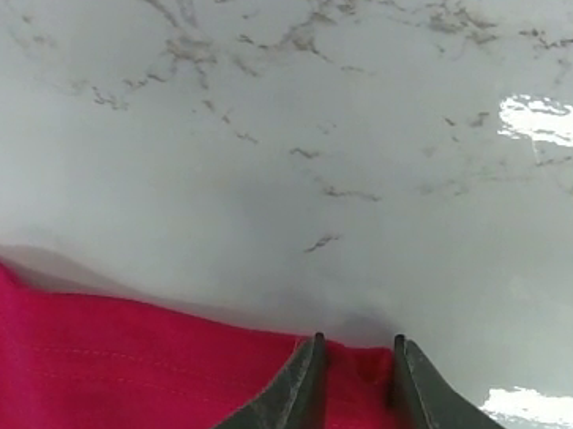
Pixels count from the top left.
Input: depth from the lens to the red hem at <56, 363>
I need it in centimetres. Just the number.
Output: 16
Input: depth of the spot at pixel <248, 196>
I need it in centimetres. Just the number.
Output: 15
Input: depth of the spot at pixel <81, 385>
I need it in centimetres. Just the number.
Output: 16
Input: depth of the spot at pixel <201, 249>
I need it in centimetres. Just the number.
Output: 15
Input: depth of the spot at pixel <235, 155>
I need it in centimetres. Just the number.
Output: 15
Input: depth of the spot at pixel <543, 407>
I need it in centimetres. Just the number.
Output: 14
